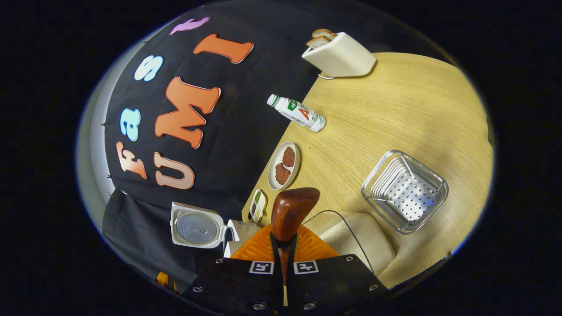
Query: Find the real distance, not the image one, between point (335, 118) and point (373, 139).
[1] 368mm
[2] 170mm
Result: 2
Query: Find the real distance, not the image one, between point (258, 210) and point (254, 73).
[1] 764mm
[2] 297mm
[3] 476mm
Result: 1
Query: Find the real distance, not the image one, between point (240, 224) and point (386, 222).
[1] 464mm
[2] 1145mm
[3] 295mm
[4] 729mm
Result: 1
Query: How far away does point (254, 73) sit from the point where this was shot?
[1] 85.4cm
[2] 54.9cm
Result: 2
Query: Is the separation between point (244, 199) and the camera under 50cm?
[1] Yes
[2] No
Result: 2
